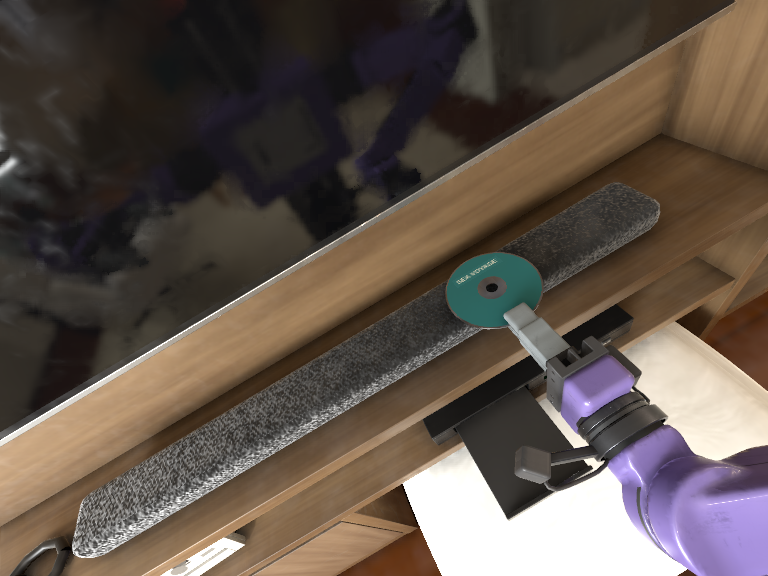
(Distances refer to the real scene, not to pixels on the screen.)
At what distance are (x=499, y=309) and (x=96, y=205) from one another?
1.337 ft

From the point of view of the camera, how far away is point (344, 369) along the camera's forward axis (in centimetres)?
46.5

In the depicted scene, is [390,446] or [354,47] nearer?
[354,47]

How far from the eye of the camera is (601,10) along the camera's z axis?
1.090 feet

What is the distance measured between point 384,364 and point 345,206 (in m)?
0.211

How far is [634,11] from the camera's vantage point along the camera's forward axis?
346 millimetres

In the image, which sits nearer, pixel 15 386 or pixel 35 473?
pixel 15 386

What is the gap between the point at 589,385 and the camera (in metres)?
0.289

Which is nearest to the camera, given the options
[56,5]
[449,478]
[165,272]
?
[56,5]

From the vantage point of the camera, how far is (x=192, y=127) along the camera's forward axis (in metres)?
0.266

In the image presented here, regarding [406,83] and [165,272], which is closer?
[406,83]

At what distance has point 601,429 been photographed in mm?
289

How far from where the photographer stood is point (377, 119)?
31.7 centimetres

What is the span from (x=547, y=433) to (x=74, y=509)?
77.2 centimetres

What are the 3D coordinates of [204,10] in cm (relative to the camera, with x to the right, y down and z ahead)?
(-12.0, -18.5, 22.7)

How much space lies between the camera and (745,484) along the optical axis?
0.227m

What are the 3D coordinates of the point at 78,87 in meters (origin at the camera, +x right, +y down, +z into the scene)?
(-0.204, -0.134, 0.228)

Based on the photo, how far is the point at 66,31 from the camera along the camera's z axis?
21.0 centimetres

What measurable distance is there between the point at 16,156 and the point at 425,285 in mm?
472

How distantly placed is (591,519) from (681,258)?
1.356ft

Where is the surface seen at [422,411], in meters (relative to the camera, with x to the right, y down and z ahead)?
(0.051, 0.164, 0.453)

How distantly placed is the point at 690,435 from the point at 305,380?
616 mm

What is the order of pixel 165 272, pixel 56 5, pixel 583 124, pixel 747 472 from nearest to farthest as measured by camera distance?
pixel 56 5 → pixel 747 472 → pixel 165 272 → pixel 583 124
